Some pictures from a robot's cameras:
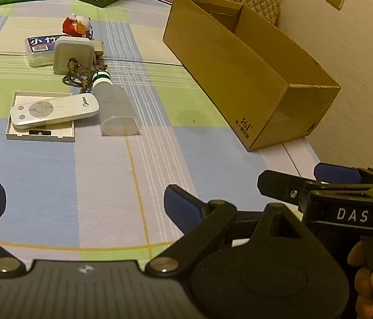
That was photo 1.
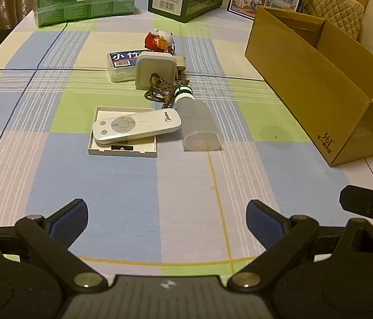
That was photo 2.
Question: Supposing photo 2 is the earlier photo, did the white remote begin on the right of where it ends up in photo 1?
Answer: Yes

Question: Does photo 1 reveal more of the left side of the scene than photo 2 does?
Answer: No

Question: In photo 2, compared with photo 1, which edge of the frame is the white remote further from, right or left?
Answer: Left

